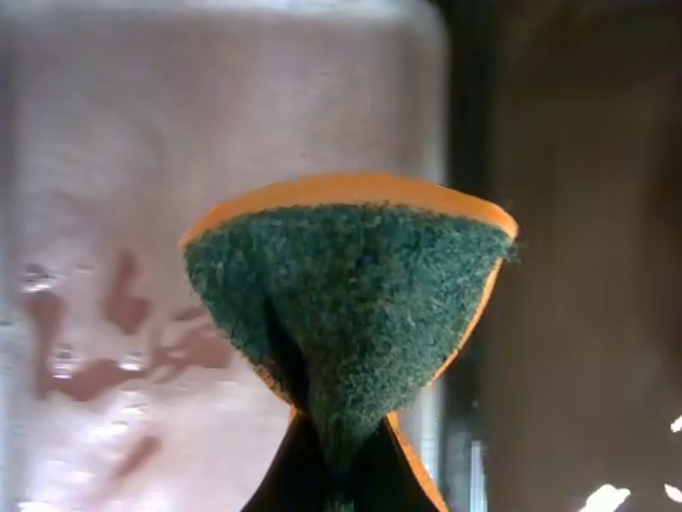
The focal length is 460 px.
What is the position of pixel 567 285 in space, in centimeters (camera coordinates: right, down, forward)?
(9.5, 1.2, 19.2)

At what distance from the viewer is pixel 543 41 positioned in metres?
0.186

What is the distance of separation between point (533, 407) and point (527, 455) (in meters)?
0.021

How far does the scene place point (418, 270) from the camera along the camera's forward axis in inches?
2.95

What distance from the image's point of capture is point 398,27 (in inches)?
6.75

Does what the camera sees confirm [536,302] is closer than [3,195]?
No

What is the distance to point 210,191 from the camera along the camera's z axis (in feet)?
0.566

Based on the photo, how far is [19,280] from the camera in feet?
0.559

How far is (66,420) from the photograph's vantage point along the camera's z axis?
176 millimetres

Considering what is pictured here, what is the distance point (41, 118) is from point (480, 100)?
164 millimetres

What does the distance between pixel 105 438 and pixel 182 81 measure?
0.454ft

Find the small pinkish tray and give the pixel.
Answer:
(103, 214)

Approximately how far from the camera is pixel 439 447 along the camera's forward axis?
18.7cm

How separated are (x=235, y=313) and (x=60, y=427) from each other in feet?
0.474

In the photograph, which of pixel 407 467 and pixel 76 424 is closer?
pixel 407 467

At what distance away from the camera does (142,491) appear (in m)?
0.180

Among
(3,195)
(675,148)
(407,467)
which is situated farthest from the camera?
(675,148)

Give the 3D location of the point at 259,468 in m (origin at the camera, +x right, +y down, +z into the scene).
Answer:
(-0.032, 0.084, 0.182)
